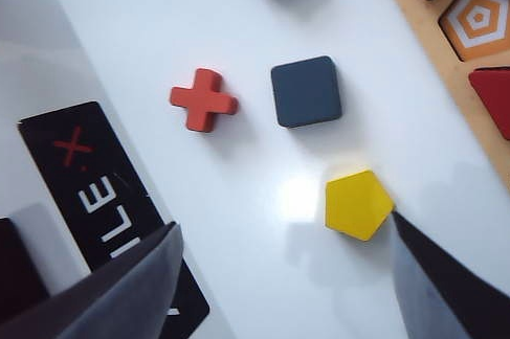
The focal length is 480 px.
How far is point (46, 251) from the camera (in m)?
0.328
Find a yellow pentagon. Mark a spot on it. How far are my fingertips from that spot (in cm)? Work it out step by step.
Where the fingertips would meet: pixel (283, 230), depth ≈ 13.7 cm
Yellow pentagon: pixel (360, 204), depth ≈ 23.4 cm
Forward = object depth - fingertip depth = 23.4 - 13.7 = 9.7 cm
Right of the fingertips ≈ 3.2 cm
Down from the fingertips ≈ 0.4 cm
Distance = sqrt(forward^2 + right^2 + down^2) = sqrt(9.7^2 + 3.2^2 + 0.4^2) = 10.2 cm
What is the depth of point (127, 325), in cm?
10.6
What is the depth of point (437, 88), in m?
0.234
